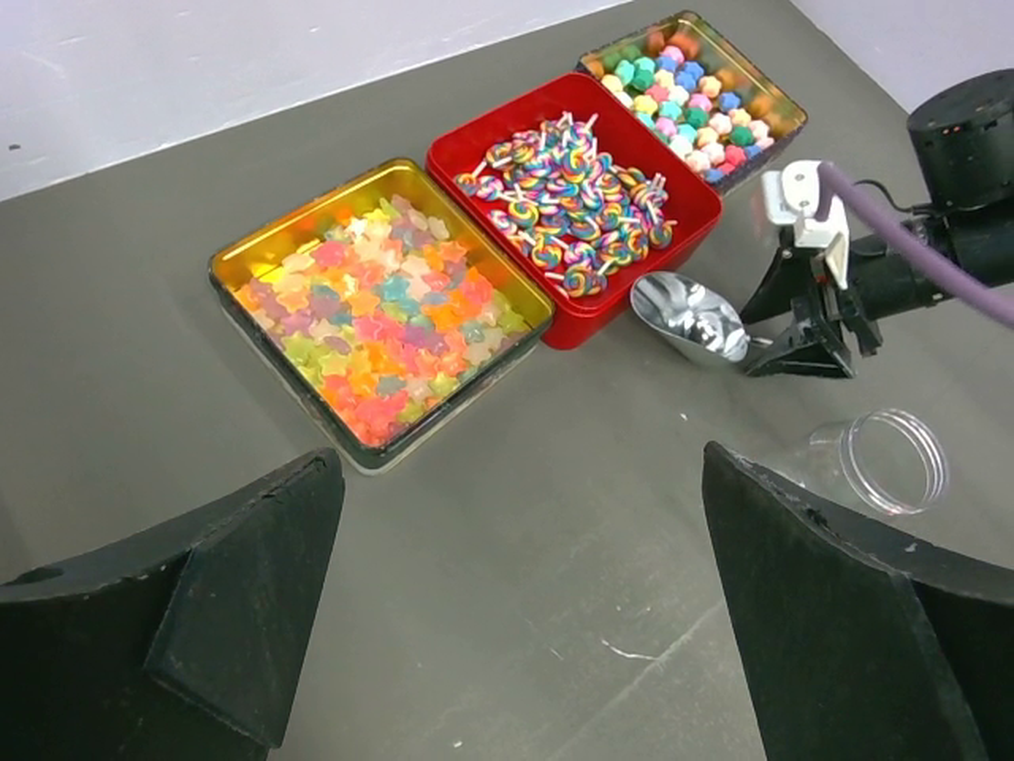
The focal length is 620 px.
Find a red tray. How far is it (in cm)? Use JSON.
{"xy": [694, 205], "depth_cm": 52.6}
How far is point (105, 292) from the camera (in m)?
0.424
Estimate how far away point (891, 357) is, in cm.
55.7
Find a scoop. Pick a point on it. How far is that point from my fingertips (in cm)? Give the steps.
Where the fingertips would meet: at (519, 461), depth ≈ 14.9 cm
Scoop: at (670, 302), depth ≈ 44.8 cm
Forward = object depth − fingertip depth = 44.8 − 14.9 = 29.9 cm
Right of the fingertips ≈ 11.2 cm
Down from the fingertips ≈ -7.7 cm
Distance = √(forward² + right² + down²) = √(29.9² + 11.2² + (-7.7)²) = 32.8 cm
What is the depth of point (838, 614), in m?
0.084
